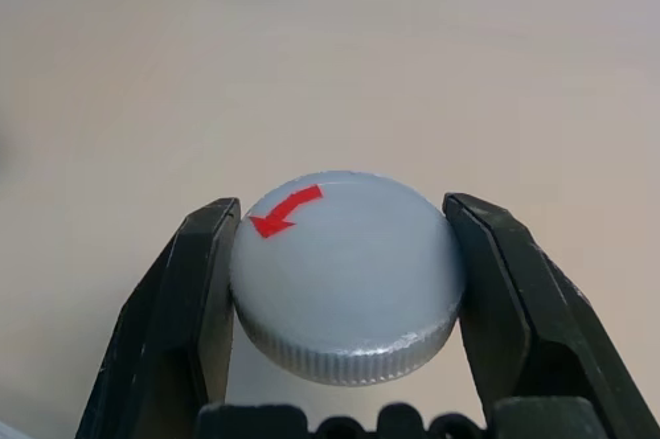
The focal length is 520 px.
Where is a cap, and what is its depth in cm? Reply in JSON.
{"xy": [347, 274], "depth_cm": 10.7}
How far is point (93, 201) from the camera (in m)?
0.299
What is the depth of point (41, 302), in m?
0.248
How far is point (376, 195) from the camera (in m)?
0.124
